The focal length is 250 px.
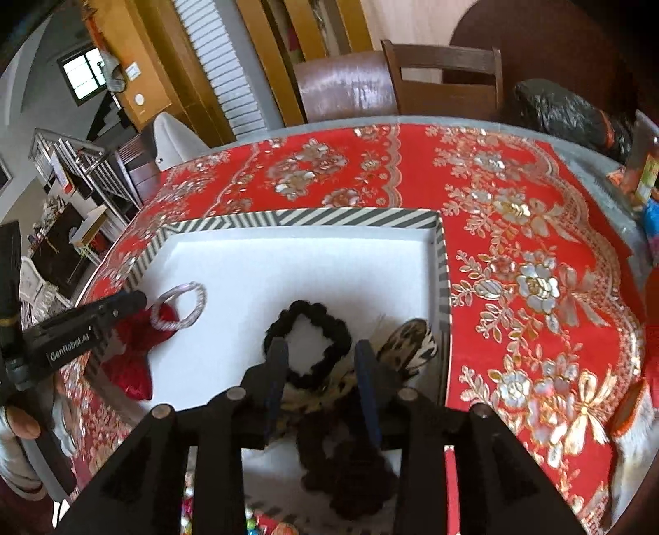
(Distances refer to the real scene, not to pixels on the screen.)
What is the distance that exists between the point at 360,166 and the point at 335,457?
0.33 m

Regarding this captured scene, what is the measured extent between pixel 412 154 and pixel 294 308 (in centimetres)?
27.4

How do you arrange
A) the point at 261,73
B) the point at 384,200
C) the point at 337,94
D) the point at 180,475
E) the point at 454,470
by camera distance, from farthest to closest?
the point at 261,73
the point at 337,94
the point at 384,200
the point at 454,470
the point at 180,475

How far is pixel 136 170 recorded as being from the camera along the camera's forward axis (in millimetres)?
857

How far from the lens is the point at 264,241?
0.26 metres

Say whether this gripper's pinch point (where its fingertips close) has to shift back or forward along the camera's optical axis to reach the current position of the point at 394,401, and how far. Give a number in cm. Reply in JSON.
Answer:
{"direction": "back", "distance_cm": 5.5}

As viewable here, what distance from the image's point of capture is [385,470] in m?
0.11

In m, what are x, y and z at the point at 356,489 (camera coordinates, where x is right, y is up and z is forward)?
(0.020, -0.110, 0.098)

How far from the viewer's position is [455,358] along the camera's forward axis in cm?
14.8

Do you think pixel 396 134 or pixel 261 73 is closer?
pixel 396 134

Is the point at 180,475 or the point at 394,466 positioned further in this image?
the point at 394,466

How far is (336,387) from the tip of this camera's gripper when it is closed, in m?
0.03

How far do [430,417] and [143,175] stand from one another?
1.27m

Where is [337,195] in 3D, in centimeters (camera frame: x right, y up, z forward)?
(2.3, 10.1, 28.3)

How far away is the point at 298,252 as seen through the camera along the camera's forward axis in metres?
0.24

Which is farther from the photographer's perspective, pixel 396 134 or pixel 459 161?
pixel 396 134

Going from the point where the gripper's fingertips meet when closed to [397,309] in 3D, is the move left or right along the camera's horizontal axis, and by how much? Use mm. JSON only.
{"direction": "right", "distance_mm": 57}

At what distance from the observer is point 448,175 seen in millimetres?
262

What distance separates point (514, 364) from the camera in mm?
130

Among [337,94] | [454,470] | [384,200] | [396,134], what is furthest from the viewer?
[337,94]

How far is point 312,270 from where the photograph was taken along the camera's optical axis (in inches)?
8.71

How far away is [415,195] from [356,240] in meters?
0.10

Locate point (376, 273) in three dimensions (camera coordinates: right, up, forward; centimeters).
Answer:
(4.7, 0.7, 20.3)

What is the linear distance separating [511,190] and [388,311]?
22.8 cm

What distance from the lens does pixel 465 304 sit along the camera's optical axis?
169 millimetres

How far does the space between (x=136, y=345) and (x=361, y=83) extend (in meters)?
0.92

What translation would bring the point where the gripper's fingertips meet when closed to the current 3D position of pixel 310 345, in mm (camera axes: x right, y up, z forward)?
(-7, -10, 52)
